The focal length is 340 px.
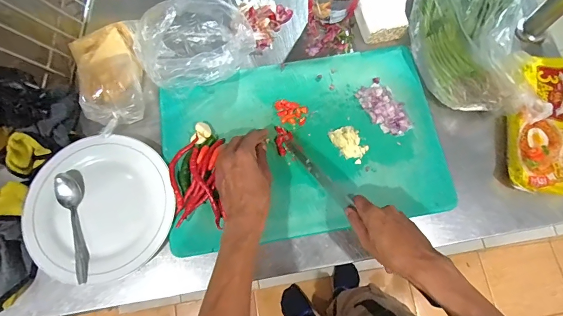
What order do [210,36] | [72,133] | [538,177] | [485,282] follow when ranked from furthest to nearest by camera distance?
[485,282], [210,36], [72,133], [538,177]

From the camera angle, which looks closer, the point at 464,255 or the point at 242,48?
the point at 242,48

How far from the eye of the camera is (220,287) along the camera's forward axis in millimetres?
374

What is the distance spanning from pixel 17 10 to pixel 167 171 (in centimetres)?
36.0

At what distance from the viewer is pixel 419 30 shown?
1.899 feet

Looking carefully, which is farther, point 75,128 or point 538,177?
point 75,128

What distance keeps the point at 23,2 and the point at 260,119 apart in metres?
0.432

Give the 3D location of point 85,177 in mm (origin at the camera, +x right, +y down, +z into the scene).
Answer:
(-310, 32, 544)

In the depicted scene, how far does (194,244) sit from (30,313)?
0.828 ft

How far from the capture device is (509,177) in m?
0.529

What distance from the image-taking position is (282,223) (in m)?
0.529

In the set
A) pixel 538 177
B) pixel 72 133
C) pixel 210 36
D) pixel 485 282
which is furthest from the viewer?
pixel 485 282

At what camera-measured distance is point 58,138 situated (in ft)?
1.781

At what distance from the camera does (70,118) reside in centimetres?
56.3

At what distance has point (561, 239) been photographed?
1.349 m

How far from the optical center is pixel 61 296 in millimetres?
505

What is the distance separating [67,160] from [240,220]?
12.62 inches

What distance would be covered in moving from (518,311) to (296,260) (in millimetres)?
1218

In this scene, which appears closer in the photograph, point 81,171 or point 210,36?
point 81,171

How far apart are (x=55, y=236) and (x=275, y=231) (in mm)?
328

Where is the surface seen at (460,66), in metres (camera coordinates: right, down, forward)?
(0.284, -0.145, 0.539)

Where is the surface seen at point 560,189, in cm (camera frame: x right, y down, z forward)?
(41.9, 4.7, 51.0)

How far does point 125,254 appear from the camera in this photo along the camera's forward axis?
1.702 ft
